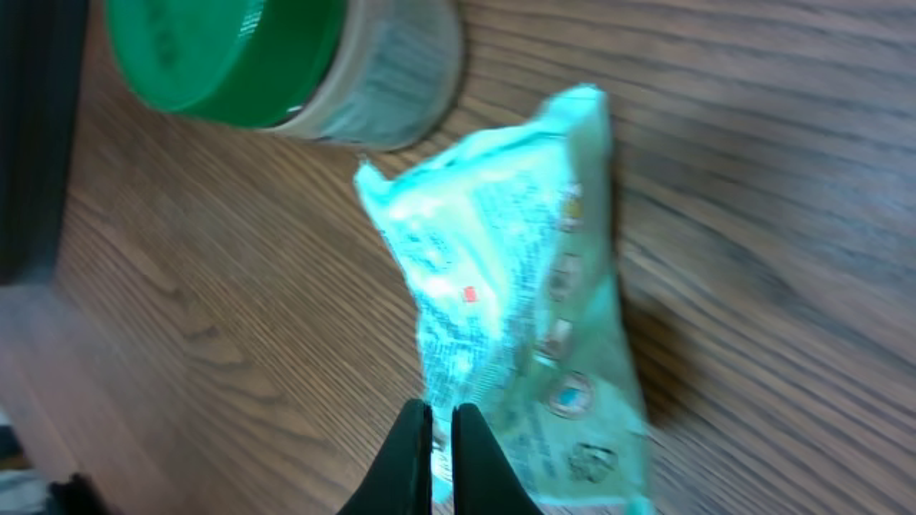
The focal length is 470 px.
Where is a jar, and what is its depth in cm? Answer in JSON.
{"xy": [319, 70], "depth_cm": 11.4}
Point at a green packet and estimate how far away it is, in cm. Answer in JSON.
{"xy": [491, 219], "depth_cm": 12.5}
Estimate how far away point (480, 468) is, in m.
0.066
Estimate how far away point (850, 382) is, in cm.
11.7
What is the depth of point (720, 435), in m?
0.132
